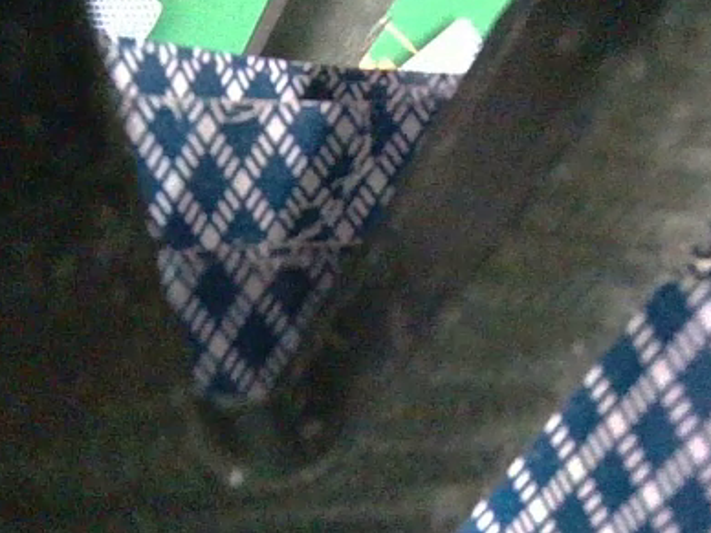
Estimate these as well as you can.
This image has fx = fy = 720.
For this image, determine the depth of pixel (642, 39). (Unit: centimetres) Answer: about 3cm
Estimate depth: pixel (697, 11). (Unit: centimetres) Answer: about 3cm
If I'm looking through this camera, how far away is pixel (134, 24)? (Unit: centimetres) Answer: about 33cm
